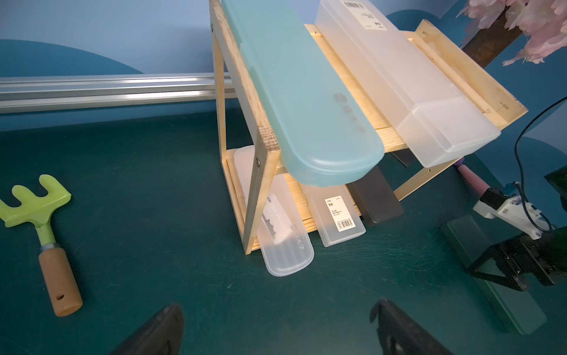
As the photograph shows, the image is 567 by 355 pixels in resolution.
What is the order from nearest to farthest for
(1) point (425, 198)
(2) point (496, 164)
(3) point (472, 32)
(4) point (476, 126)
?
(4) point (476, 126), (3) point (472, 32), (1) point (425, 198), (2) point (496, 164)

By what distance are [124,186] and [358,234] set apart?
1.231 ft

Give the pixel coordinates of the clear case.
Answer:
[285,246]

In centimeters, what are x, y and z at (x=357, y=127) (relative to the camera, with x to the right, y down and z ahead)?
(5.1, -3.8, 13.1)

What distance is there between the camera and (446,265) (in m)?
0.372

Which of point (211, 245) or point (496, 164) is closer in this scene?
point (211, 245)

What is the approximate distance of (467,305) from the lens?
344mm

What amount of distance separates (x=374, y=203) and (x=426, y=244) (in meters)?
0.148

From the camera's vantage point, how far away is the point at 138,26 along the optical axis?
0.951 ft

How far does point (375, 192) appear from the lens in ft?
1.166

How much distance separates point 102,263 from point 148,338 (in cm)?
27.2

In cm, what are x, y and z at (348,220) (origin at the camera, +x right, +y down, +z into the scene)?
(10.8, 4.7, 31.3)

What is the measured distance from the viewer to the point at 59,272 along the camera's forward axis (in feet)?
0.754

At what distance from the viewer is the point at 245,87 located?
13.2 centimetres

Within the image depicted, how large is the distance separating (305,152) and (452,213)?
0.490m

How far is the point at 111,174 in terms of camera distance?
1.040 feet

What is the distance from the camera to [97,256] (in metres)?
0.265

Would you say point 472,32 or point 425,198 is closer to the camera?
point 472,32
